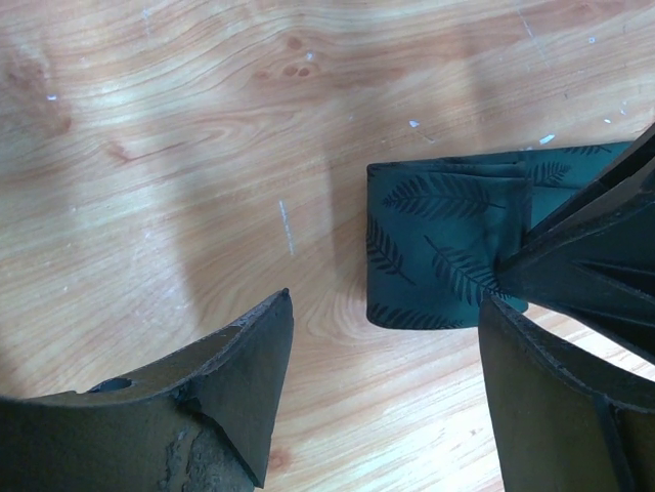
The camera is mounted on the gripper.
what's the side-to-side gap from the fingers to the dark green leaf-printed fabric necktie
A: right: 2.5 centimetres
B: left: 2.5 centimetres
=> A: right: 2.5 centimetres
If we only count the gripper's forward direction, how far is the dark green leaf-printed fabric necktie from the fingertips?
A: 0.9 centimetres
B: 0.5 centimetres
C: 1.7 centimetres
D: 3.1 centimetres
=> D: 3.1 centimetres
